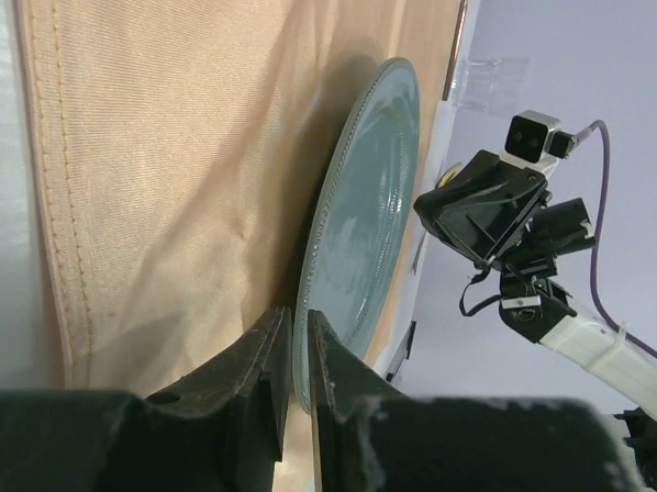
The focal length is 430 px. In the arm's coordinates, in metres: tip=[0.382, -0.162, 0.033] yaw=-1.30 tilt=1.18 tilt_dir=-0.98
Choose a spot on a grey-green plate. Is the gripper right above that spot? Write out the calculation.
Grey-green plate: at (355, 238)
Spot straight below the gripper: (228, 294)
Error right in the picture ≈ 0.137 m
Error up in the picture ≈ -0.048 m, ignoring height (the point only appears above the landing spot because of the viewpoint)
Picture right, in the arm's axes = (cos(yaw), sin(yaw)) = (cos(-1.30), sin(-1.30)) = (0.267, -0.964)
Picture up, in the arm's axes = (-sin(yaw), cos(yaw)) = (0.964, 0.267)
Move = error right · picture right + error up · picture up = 0.137 · (0.267, -0.964) + (-0.048) · (0.964, 0.267) = (-0.010, -0.145) m
Target = tip + move = (0.382, -0.162) + (-0.010, -0.145) = (0.372, -0.307) m
Length of the move = √((-0.010)² + (-0.145)²) = 0.145 m
Lined up (within 0.02 m)? 0.145 ≥ 0.02, so no
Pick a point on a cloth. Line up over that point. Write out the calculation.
Cloth: at (187, 118)
Spot straight below the gripper: (228, 294)
Error right in the picture ≈ -0.009 m
Error up in the picture ≈ 0.066 m
Picture right, in the arm's axes = (cos(yaw), sin(yaw)) = (cos(-1.30), sin(-1.30)) = (0.267, -0.964)
Picture up, in the arm's axes = (-sin(yaw), cos(yaw)) = (0.964, 0.267)
Move = error right · picture right + error up · picture up = -0.009 · (0.267, -0.964) + 0.066 · (0.964, 0.267) = (0.061, 0.026) m
Target = tip + move = (0.382, -0.162) + (0.061, 0.026) = (0.443, -0.136) m
Length of the move = √(0.061² + 0.026²) = 0.066 m
Lined up before the move (within 0.02 m)? 0.066 ≥ 0.02, so no
